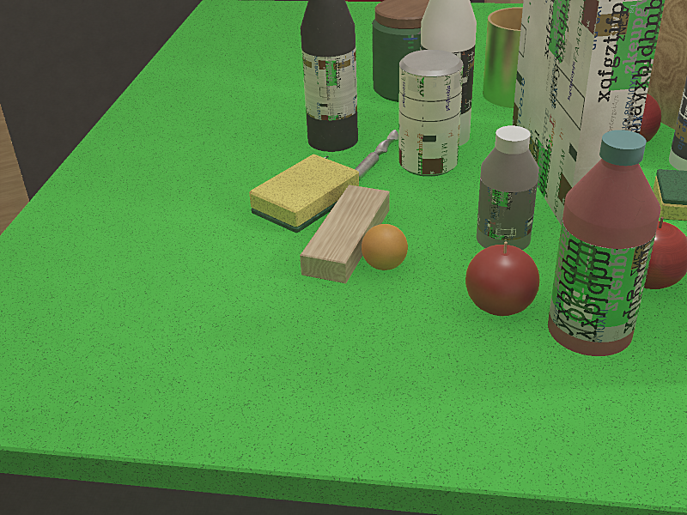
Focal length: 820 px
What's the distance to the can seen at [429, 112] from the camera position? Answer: Around 85.2 centimetres.
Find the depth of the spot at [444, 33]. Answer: Around 87.5 centimetres.
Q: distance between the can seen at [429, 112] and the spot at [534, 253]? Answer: Around 18.9 centimetres.
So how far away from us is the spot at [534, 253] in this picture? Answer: Around 77.6 centimetres.
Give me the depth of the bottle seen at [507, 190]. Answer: Around 73.8 centimetres.
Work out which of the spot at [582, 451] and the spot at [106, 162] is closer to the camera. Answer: The spot at [582, 451].
